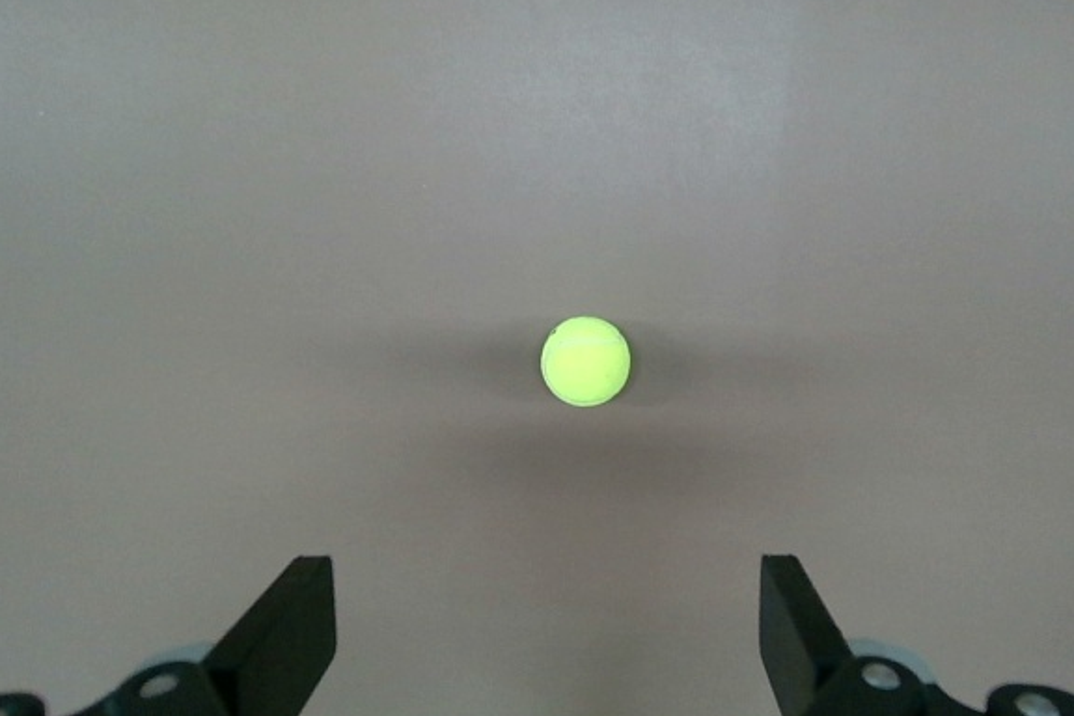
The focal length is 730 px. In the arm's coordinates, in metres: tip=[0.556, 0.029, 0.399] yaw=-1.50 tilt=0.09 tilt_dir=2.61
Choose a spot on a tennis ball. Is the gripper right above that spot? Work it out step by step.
Tennis ball: pixel (586, 355)
Spot straight below the gripper: (608, 293)
Error right in the image ≈ -0.011 m
Error up in the image ≈ -0.021 m
Image right, in the arm's axes = (cos(yaw), sin(yaw)) = (cos(-1.50), sin(-1.50)) = (0.071, -0.997)
Image up, in the arm's axes = (-sin(yaw), cos(yaw)) = (0.997, 0.071)
Move = error right × image right + error up × image up = -0.011 × (0.071, -0.997) + (-0.021) × (0.997, 0.071) = (-0.022, 0.009) m
Goal = tip + move = (0.556, 0.029) + (-0.022, 0.009) = (0.534, 0.038) m
Distance to move = √((-0.022)² + 0.009²) = 0.024 m
Lined up (within 0.02 m)? 0.024 ≥ 0.02, so no
